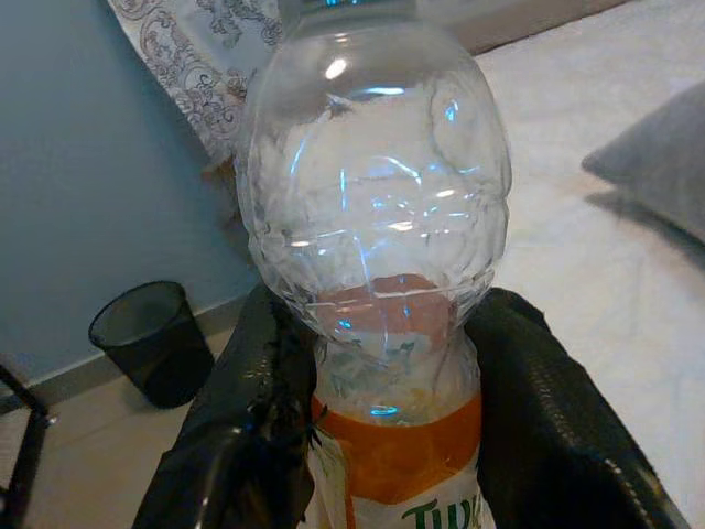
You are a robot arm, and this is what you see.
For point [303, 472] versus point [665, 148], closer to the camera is point [303, 472].
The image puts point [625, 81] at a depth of 69.6 centimeters.
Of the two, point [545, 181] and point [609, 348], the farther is point [545, 181].
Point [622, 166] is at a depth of 40.0 centimeters.
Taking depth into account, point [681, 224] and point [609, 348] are 12.9 centimeters apart.
